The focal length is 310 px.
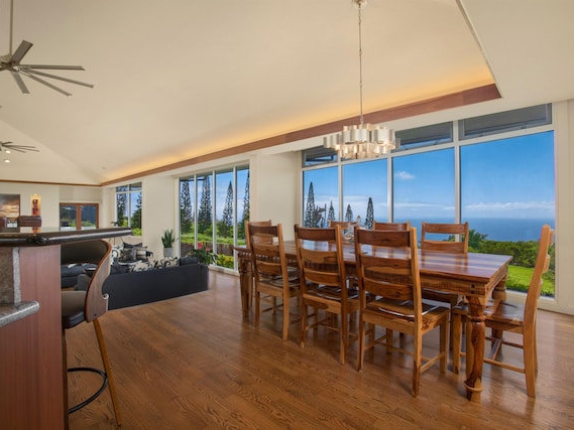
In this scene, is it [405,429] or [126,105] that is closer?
[405,429]

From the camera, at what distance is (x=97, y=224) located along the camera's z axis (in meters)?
11.7

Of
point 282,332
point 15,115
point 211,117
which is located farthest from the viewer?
point 15,115

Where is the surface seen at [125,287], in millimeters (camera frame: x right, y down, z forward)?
(-2053, 922, 3880)

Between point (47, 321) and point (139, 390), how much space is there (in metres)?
1.36

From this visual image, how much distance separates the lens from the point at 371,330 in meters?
2.54

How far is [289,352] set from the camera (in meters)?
2.59

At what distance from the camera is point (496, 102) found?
124 inches

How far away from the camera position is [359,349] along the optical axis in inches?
88.9

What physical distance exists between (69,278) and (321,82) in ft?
16.2

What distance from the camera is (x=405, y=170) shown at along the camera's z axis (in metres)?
4.86

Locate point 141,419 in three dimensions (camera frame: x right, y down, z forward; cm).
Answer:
(-85, 119, 178)

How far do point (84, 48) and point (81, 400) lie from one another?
3.92m

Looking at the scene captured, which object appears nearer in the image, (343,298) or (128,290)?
(343,298)

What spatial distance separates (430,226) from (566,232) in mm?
1610

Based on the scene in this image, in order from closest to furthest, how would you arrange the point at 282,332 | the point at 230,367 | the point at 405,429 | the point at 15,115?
1. the point at 405,429
2. the point at 230,367
3. the point at 282,332
4. the point at 15,115

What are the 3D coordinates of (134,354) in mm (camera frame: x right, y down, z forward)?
(-1283, 1180, 2570)

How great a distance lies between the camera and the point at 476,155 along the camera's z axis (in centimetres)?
422

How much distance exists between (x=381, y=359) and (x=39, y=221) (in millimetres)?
2909

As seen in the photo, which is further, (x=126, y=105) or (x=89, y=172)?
(x=89, y=172)

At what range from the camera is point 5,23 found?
358 cm

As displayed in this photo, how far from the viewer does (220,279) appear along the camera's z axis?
5.64m

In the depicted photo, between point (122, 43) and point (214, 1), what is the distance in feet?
4.87
